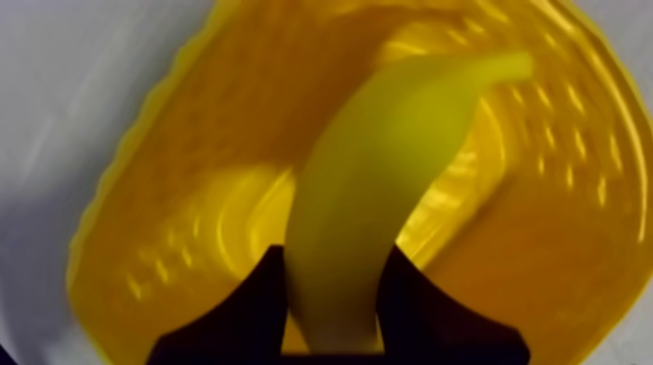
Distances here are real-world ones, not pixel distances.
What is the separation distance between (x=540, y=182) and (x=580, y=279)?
0.206 ft

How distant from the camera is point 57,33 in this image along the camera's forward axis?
21.5 centimetres

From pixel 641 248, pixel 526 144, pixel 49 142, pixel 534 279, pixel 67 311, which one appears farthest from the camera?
pixel 67 311

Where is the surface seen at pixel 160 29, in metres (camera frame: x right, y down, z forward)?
(-0.107, -0.101, 0.211)

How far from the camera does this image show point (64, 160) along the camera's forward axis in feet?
0.775

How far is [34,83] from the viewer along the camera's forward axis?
0.225 m

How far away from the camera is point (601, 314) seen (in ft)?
0.389

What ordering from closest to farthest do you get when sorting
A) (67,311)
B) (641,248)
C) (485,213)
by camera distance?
(641,248) → (485,213) → (67,311)

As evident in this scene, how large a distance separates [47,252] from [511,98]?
36.2 cm

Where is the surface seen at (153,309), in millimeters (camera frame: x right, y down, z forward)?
(-86, 61, 165)

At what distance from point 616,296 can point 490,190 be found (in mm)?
104

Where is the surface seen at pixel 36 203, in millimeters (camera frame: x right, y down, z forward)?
(-244, 15, 246)

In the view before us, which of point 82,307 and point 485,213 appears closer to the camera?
point 82,307

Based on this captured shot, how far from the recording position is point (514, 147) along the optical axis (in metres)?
0.193

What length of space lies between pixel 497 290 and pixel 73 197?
29.5 cm

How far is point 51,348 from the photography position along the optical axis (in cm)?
27.7

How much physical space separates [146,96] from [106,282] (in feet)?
0.427

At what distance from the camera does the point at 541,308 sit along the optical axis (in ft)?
0.482

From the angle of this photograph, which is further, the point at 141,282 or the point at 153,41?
the point at 153,41

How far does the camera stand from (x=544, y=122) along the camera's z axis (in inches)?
6.49

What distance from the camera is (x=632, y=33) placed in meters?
0.181

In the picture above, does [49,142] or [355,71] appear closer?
[355,71]

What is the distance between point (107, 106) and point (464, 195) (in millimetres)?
242
